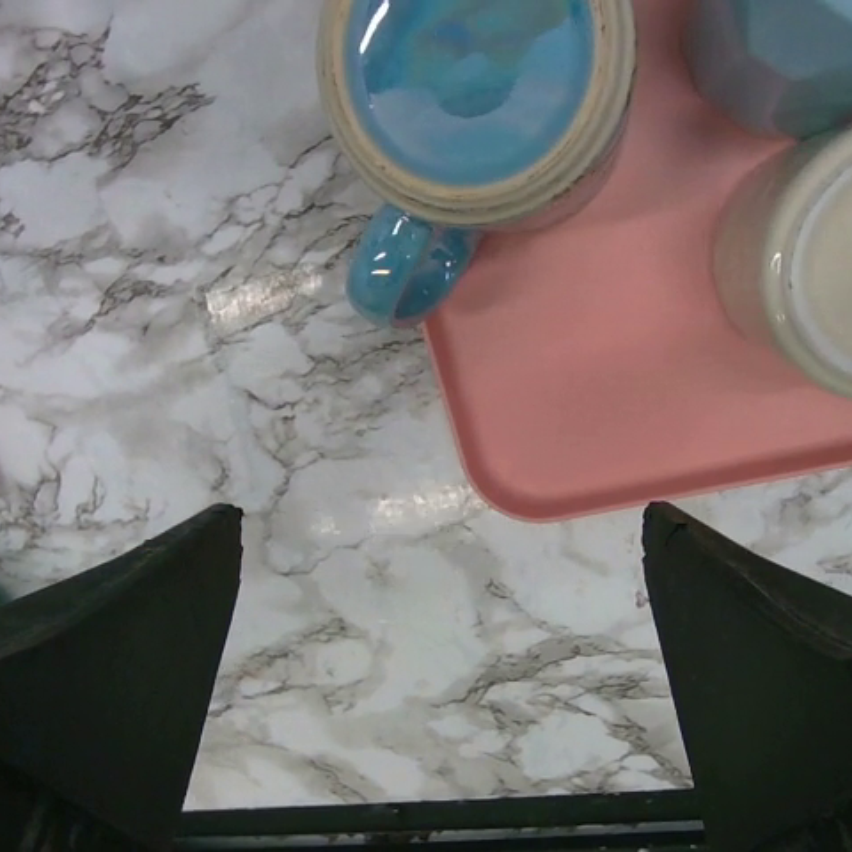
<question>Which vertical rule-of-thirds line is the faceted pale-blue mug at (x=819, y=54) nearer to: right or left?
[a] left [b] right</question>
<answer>b</answer>
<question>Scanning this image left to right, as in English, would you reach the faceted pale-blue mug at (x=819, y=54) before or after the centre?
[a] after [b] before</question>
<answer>a</answer>
